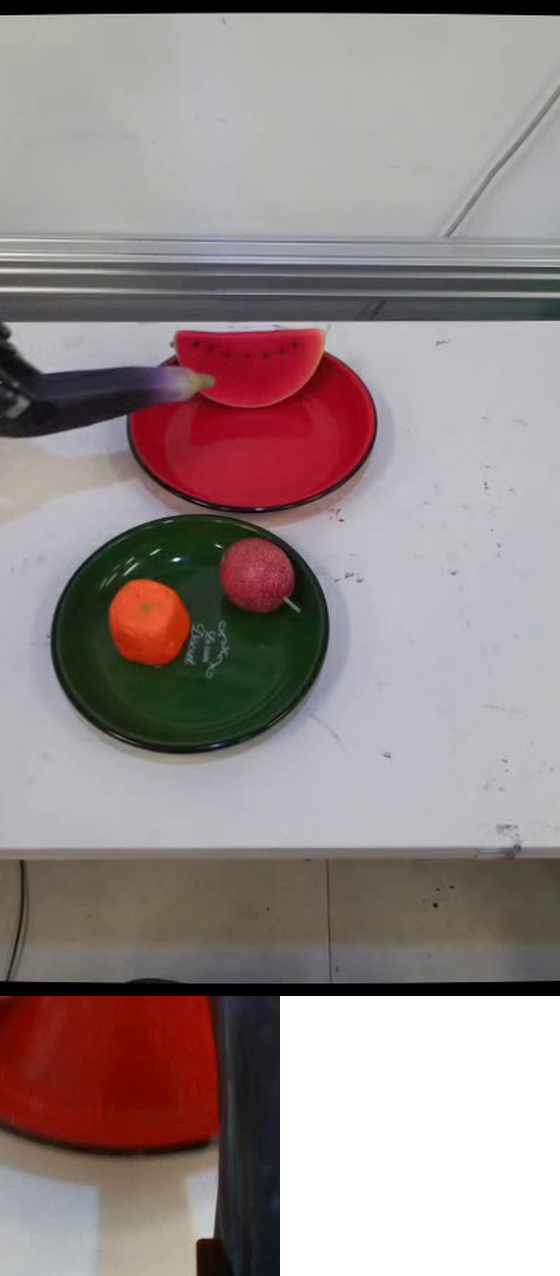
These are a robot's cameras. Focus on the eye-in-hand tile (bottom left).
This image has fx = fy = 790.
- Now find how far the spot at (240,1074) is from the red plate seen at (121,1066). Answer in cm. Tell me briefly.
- About 19.5cm.
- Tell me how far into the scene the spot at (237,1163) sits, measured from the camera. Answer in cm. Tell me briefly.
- Looks like 16.5cm.
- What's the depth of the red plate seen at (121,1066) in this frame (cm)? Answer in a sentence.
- That's 36.0cm.
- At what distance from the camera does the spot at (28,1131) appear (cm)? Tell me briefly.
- Around 32.5cm.
